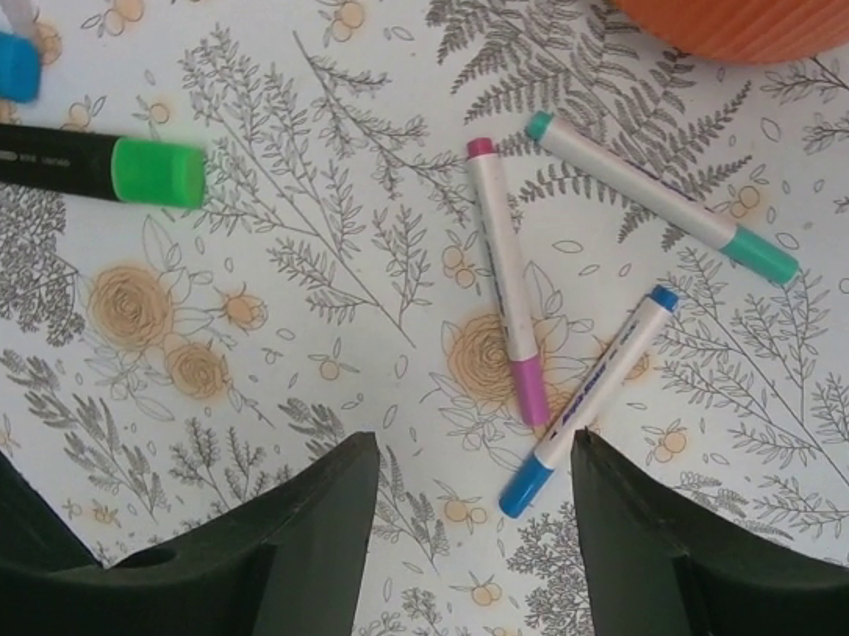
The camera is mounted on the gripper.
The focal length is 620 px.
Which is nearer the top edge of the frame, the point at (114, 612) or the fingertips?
the fingertips
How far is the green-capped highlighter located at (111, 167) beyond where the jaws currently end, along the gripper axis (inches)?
5.6 inches
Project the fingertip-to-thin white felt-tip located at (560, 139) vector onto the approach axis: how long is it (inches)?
5.6 inches
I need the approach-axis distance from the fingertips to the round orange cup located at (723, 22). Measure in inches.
4.4 inches
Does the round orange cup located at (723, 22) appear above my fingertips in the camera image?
yes
